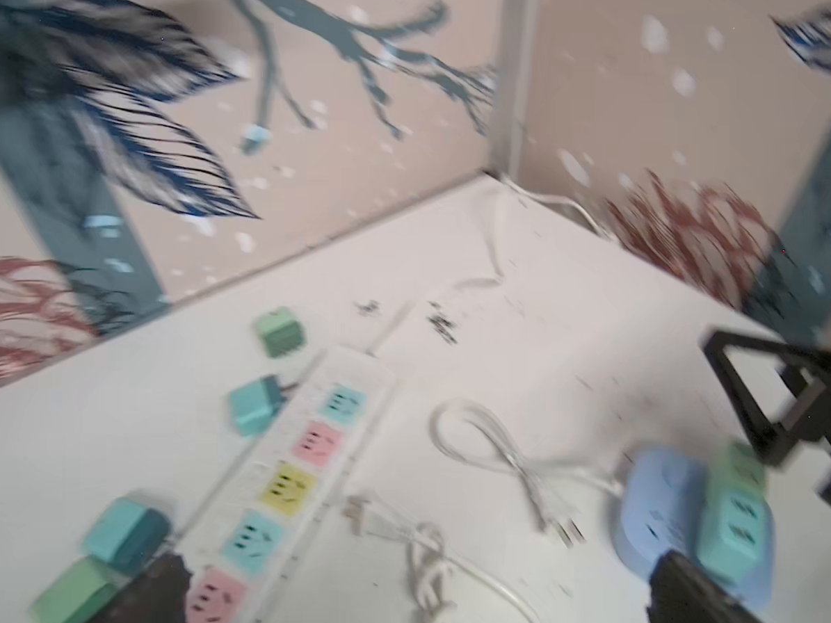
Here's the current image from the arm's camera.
The blue socket block near column 656, row 513 is positioned to the gripper's right.
The distance separating the white power strip near column 284, row 484 from the fingertips is 306 mm.
The along-axis distance from the fingertips to the blue socket block near column 656, row 513 works out to 183 mm.
